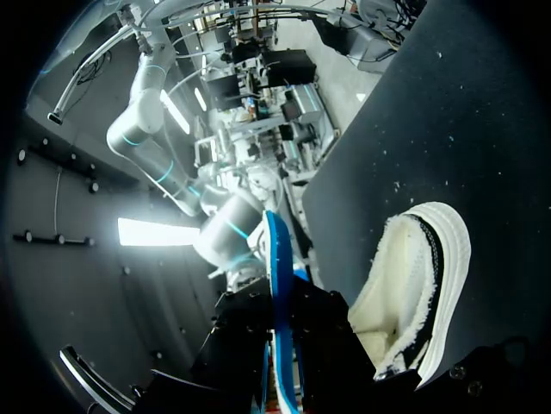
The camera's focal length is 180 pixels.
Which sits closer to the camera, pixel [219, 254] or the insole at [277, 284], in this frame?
The insole at [277, 284].
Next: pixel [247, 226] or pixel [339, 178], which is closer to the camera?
Pixel [339, 178].
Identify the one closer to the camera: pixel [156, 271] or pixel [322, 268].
Pixel [322, 268].
